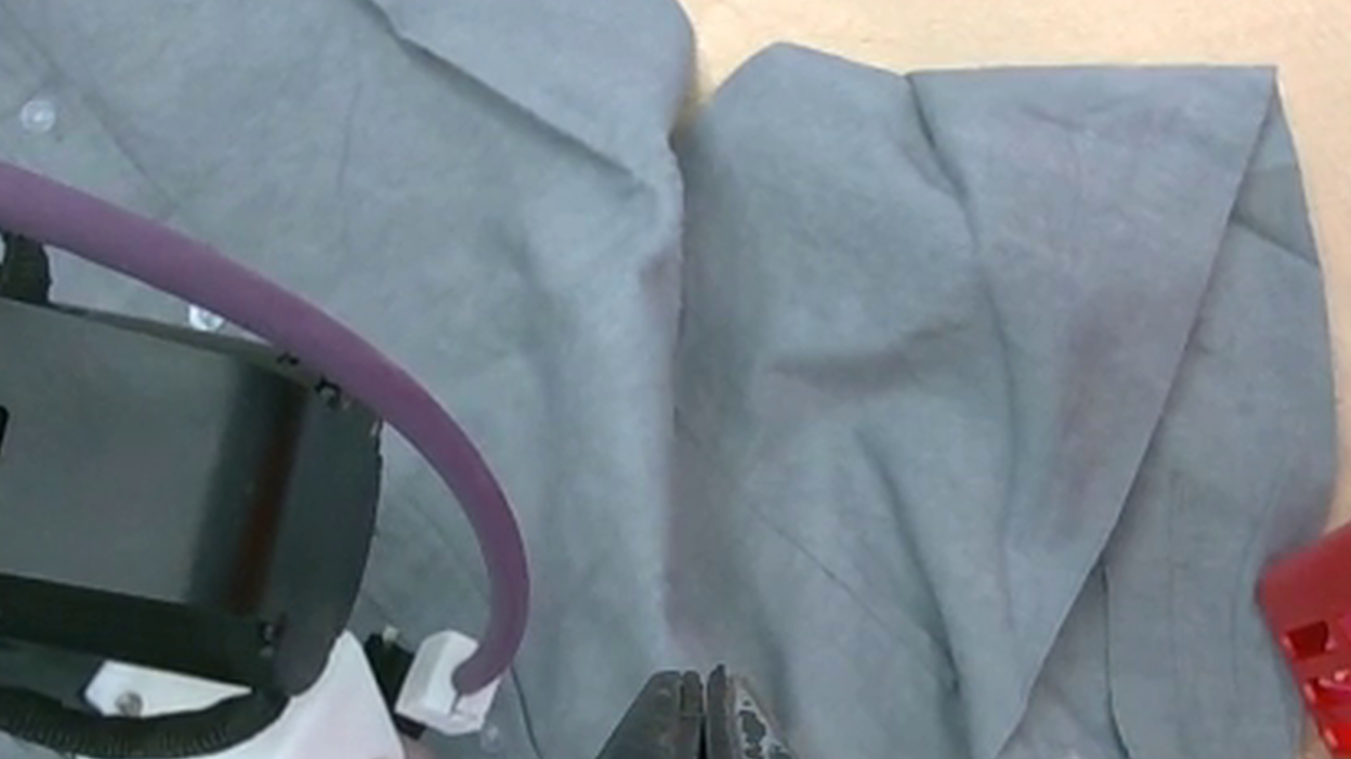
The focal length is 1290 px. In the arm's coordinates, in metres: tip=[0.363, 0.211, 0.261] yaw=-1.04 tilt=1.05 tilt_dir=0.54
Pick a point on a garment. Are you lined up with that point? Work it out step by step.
Garment: pixel (881, 394)
Spot straight below the gripper: (718, 742)
Error right in the image ≈ 0.048 m
Error up in the image ≈ 0.104 m
Image right, in the arm's axes = (cos(yaw), sin(yaw)) = (cos(-1.04), sin(-1.04)) = (0.506, -0.862)
Image up, in the arm's axes = (-sin(yaw), cos(yaw)) = (0.862, 0.506)
Move = error right × image right + error up × image up = 0.048 × (0.506, -0.862) + 0.104 × (0.862, 0.506) = (0.114, 0.011) m
New position = tip + move = (0.363, 0.211) + (0.114, 0.011) = (0.477, 0.222) m
Distance to move = √(0.114² + 0.011²) = 0.115 m
Lined up (within 0.02 m)? 0.115 ≥ 0.02, so no
